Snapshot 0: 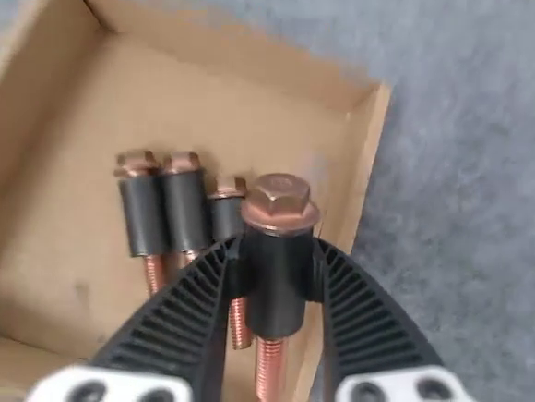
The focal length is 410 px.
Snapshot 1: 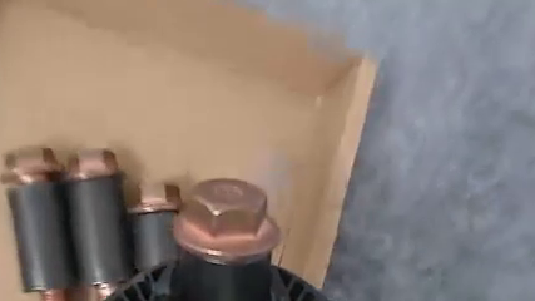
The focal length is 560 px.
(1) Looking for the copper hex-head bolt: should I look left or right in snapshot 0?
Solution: Left
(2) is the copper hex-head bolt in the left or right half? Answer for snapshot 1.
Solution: Left
